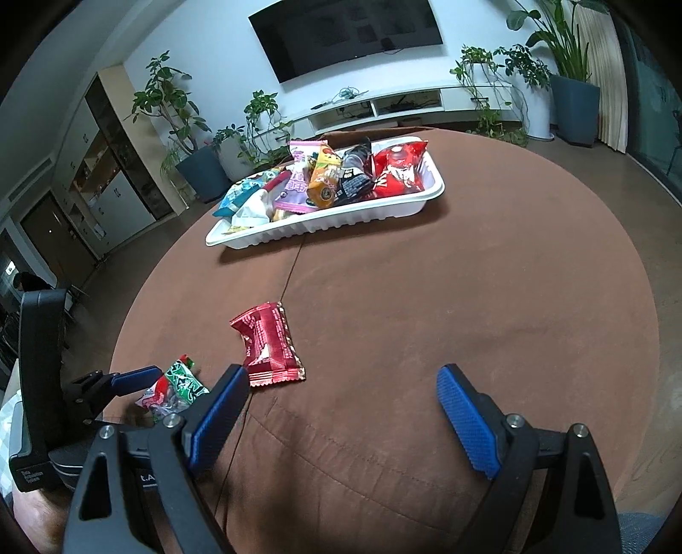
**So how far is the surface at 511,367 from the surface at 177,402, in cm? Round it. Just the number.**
21

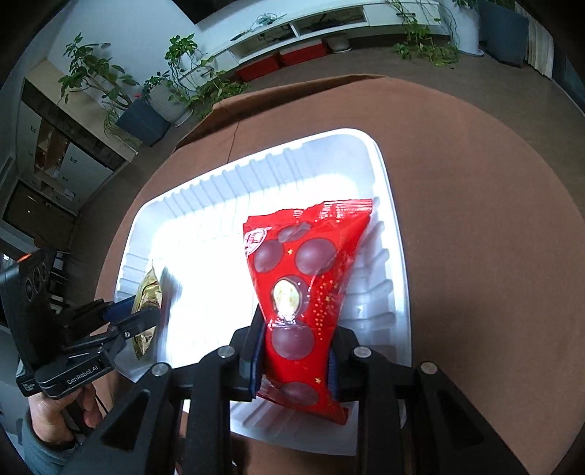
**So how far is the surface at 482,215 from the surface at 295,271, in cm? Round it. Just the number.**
14

